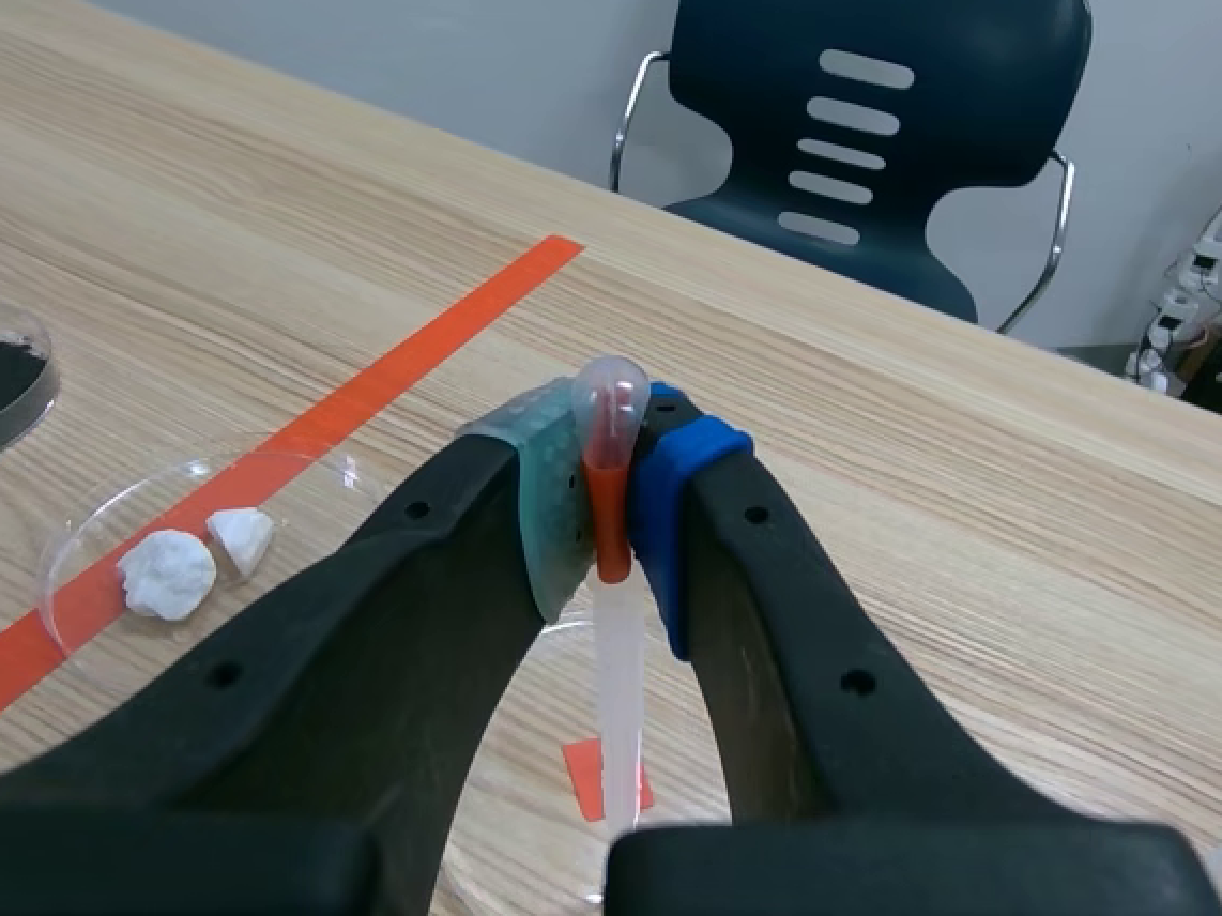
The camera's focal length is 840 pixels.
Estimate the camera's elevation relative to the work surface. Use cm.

21.3 cm

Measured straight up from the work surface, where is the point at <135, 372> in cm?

0.0 cm

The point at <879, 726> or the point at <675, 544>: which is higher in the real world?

the point at <879, 726>

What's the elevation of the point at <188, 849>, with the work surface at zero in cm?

16.0 cm

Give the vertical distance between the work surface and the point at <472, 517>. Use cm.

14.6 cm

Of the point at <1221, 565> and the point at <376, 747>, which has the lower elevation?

the point at <1221, 565>

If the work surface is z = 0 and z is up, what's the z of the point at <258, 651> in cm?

15.2 cm

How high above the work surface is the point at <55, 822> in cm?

15.9 cm

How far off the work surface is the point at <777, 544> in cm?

15.3 cm

